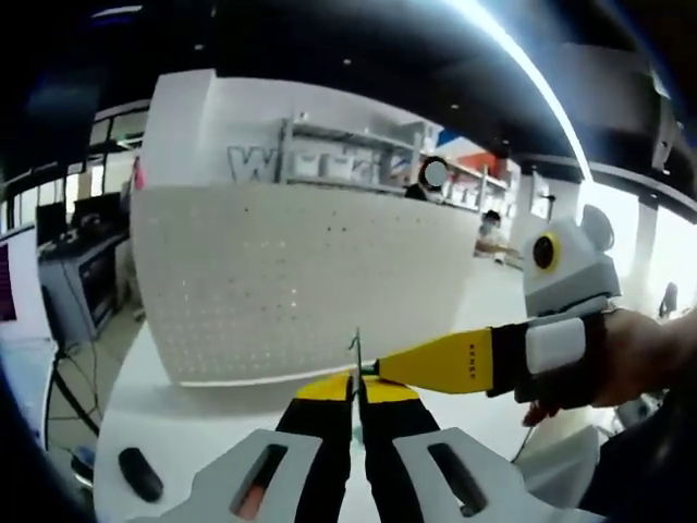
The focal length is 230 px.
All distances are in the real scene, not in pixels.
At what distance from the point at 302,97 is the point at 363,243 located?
2.871 m

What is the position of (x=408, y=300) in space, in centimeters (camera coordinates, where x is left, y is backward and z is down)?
(-12.3, -49.0, 7.4)

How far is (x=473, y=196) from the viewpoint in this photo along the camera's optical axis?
3.279 metres

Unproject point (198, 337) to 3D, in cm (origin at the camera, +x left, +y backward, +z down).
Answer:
(26.1, -31.8, 12.1)

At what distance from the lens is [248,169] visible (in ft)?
7.770

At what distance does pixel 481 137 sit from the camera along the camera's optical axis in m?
3.263

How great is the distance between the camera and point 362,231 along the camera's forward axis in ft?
1.267

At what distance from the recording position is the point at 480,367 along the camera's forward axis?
7.3cm

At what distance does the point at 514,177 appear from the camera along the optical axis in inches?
155.39

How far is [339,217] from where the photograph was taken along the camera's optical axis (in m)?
0.361

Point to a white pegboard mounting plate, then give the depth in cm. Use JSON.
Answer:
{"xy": [294, 274], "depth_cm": 36.0}

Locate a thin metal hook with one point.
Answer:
(358, 351)

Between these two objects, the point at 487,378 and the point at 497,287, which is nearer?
the point at 487,378

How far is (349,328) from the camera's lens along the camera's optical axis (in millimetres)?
444

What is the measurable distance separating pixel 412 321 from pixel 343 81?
3030 mm

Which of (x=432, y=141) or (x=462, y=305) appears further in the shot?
(x=432, y=141)

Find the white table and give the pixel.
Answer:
(151,409)

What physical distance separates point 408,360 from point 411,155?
3.124 metres

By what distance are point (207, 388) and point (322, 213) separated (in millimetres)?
403

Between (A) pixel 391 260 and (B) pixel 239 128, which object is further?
(B) pixel 239 128
